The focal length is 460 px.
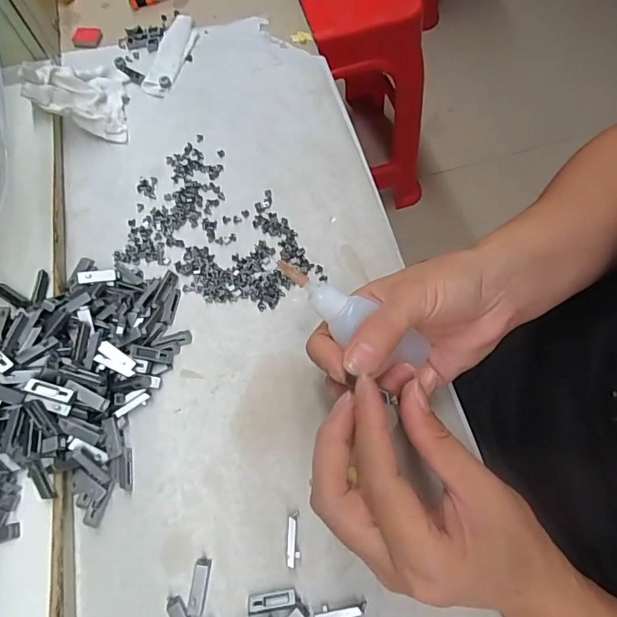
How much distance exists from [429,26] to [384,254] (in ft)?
4.692

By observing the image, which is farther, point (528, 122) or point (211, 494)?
point (528, 122)

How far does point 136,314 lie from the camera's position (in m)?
0.296

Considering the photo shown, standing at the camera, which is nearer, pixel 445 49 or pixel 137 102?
pixel 137 102

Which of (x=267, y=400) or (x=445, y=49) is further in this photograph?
(x=445, y=49)

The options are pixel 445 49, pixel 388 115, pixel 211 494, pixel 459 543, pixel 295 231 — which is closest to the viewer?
pixel 459 543

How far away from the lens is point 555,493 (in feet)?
1.011

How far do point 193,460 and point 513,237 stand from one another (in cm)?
22.2

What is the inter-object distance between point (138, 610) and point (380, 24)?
0.840 metres

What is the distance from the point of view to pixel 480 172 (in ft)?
3.977

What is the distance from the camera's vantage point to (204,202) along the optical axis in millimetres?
334

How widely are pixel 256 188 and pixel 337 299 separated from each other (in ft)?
0.483

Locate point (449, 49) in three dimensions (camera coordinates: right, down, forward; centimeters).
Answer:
(46.1, -84.8, 149.0)

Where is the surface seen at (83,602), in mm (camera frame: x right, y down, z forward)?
(-119, 156, 241)

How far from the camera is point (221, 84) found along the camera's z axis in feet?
1.243

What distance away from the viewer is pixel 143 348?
0.278 m

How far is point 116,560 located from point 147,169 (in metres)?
0.264

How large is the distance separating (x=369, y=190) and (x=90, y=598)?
302 millimetres

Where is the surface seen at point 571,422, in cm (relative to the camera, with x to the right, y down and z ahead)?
(17.1, 7.4, 29.6)

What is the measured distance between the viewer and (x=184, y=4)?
42.4 cm

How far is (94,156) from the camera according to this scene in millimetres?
359

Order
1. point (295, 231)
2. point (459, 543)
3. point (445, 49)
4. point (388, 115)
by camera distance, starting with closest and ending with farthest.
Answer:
point (459, 543) → point (295, 231) → point (388, 115) → point (445, 49)

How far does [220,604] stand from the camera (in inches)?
9.31
